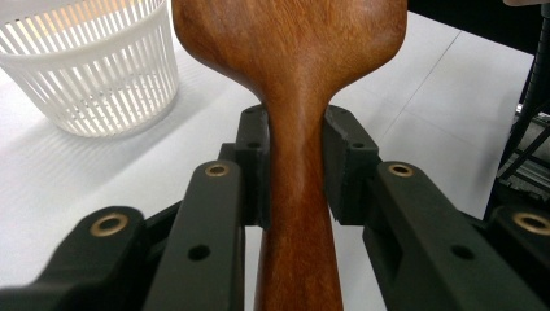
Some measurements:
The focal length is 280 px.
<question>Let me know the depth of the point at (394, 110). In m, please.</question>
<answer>0.318 m.</answer>
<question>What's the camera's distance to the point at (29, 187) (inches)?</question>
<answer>8.8 in.</answer>
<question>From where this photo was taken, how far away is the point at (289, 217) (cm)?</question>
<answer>8.8 cm.</answer>
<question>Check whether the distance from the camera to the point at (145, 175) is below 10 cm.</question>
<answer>No.</answer>
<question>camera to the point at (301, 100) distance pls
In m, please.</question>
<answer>0.087 m.</answer>
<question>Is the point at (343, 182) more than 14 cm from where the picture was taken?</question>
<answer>No.</answer>
